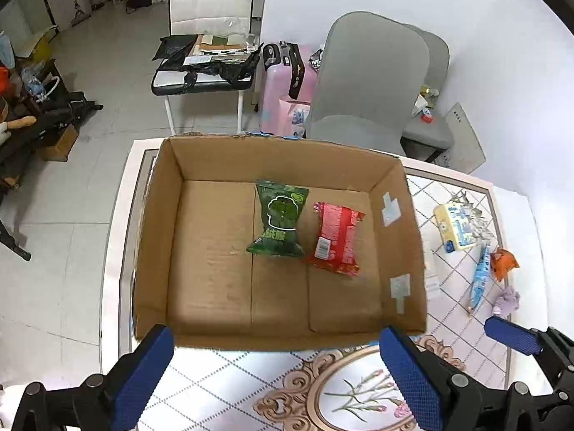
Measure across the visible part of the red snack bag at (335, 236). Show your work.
Real size ≈ 10.0 cm
Endpoints: (332, 272), (339, 206)
Apparent size = √((339 - 332)² + (272 - 206)²) = 66 px
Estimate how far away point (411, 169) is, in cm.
46.8
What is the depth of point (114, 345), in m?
0.315
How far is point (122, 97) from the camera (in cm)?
128.7
